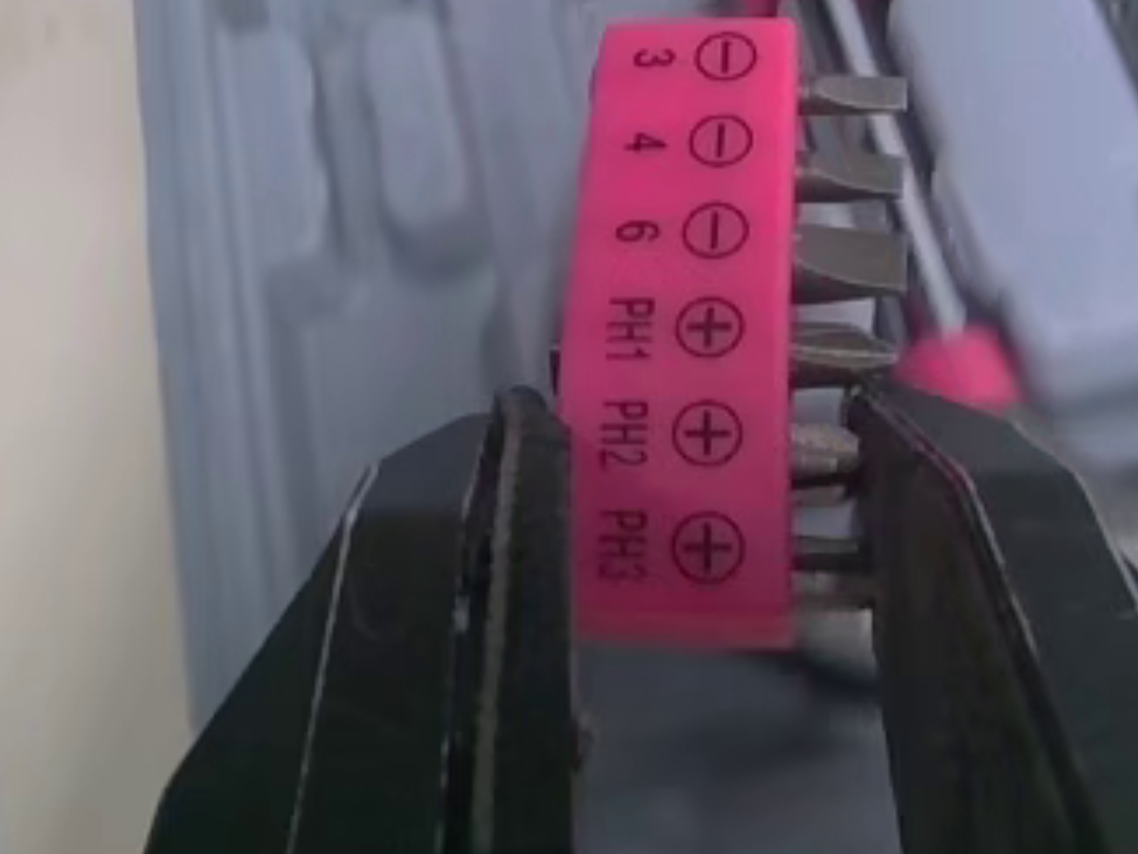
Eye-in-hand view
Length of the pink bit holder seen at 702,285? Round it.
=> 0.05m.
